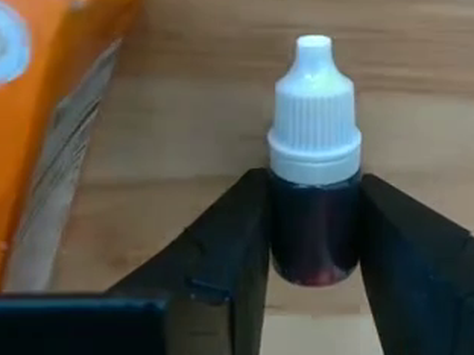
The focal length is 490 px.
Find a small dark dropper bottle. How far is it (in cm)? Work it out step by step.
Location: (315, 134)
Edge pixels: (314, 35), (314, 285)
Size in the image = 285 − 35 = 250 px
Real size ≈ 4.7 cm
Distance = focal length × real size / size in the image = 490 × 4.7 / 250 = 9.2 cm
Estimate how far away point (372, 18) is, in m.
0.096
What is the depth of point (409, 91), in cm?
10.2
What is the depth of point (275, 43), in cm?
9.8
